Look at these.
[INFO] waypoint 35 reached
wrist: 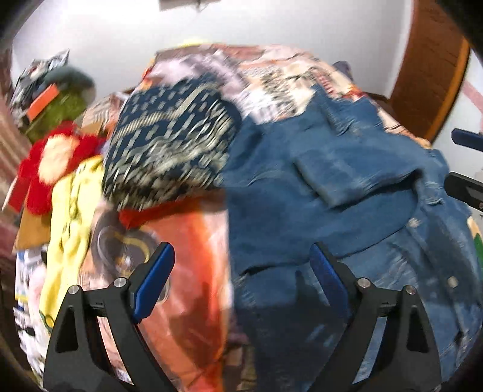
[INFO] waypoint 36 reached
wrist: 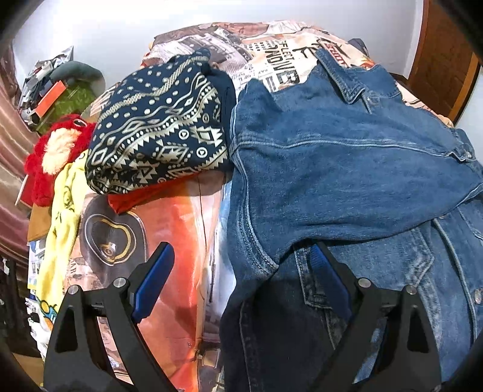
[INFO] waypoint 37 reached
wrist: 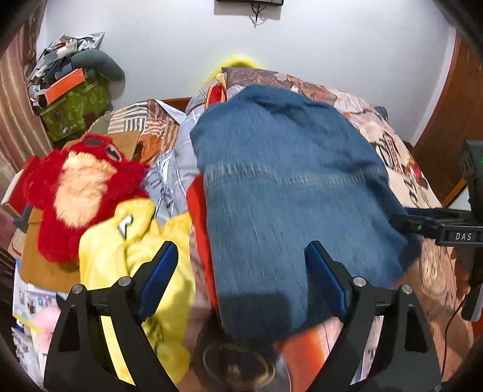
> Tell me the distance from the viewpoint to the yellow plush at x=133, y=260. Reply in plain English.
In camera coordinates, the yellow plush at x=133, y=260 has a depth of 7.3 inches.
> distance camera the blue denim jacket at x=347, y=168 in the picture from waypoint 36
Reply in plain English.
The distance from the camera to the blue denim jacket at x=347, y=168 in the picture from waypoint 36 is 5.9 inches.
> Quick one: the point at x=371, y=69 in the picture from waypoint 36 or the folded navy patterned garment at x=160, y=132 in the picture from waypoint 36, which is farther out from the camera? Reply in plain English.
Looking at the folded navy patterned garment at x=160, y=132 in the picture from waypoint 36 and the point at x=371, y=69 in the picture from waypoint 36, the one further back is the point at x=371, y=69 in the picture from waypoint 36.
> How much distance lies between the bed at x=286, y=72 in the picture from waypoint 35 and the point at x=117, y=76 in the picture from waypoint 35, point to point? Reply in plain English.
The bed at x=286, y=72 in the picture from waypoint 35 and the point at x=117, y=76 in the picture from waypoint 35 are 51.8 inches apart.
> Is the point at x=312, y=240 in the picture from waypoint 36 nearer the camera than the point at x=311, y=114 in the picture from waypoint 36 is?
Yep.
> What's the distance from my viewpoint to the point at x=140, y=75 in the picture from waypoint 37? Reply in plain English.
The distance from the camera to the point at x=140, y=75 in the picture from waypoint 37 is 38.3 inches.
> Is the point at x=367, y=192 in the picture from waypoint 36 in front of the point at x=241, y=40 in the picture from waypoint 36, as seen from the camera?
Yep.
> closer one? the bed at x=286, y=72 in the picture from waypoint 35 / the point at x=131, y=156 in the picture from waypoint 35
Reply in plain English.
Between the point at x=131, y=156 in the picture from waypoint 35 and the bed at x=286, y=72 in the picture from waypoint 35, the nearer to the camera turns out to be the point at x=131, y=156 in the picture from waypoint 35.
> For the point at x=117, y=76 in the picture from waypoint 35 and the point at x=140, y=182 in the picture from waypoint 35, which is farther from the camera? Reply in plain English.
Between the point at x=117, y=76 in the picture from waypoint 35 and the point at x=140, y=182 in the picture from waypoint 35, the greater distance from the camera belongs to the point at x=117, y=76 in the picture from waypoint 35.
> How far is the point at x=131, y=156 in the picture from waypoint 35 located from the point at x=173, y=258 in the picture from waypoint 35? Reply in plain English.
The point at x=131, y=156 in the picture from waypoint 35 and the point at x=173, y=258 in the picture from waypoint 35 sit about 5.6 inches from each other.
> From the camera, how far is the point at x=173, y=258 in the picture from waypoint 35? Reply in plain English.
The camera's distance to the point at x=173, y=258 in the picture from waypoint 35 comes out to 4.2 inches.
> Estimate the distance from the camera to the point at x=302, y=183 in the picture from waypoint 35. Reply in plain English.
The camera sees the point at x=302, y=183 in the picture from waypoint 35 at a depth of 8.0 inches.
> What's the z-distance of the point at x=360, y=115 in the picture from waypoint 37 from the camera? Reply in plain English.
In camera coordinates, the point at x=360, y=115 in the picture from waypoint 37 has a depth of 19.6 inches.
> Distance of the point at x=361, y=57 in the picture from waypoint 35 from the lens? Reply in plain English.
From the lens, the point at x=361, y=57 in the picture from waypoint 35 is about 43.8 inches away.
